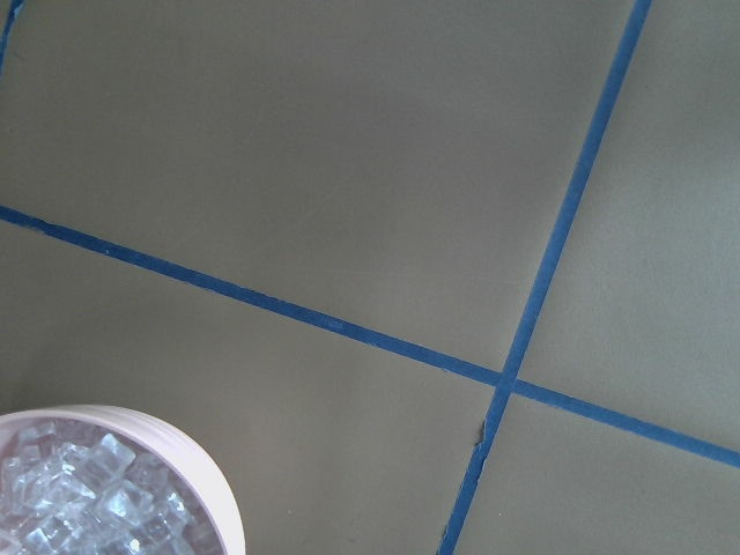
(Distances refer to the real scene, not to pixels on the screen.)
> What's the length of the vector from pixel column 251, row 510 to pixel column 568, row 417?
228 millimetres
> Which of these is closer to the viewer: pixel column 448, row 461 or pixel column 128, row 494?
pixel column 128, row 494
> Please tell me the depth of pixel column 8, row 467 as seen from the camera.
333 millimetres
